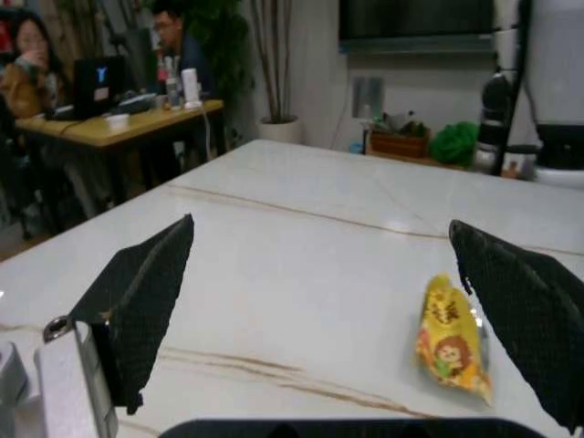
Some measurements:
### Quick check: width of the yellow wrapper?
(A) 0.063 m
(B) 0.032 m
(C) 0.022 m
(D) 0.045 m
(A)

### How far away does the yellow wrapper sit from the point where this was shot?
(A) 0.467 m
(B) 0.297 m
(B)

